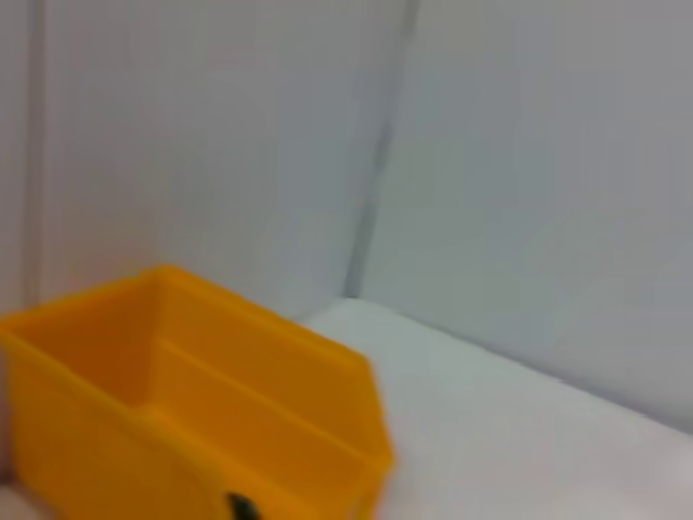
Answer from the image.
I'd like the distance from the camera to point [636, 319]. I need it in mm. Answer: 631 mm
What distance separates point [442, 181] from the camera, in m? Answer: 0.696 m
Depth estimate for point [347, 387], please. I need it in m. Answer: 0.426 m
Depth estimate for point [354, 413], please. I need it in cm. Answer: 42.7 cm
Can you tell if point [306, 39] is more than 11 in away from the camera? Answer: yes
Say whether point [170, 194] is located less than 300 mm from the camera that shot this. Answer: no
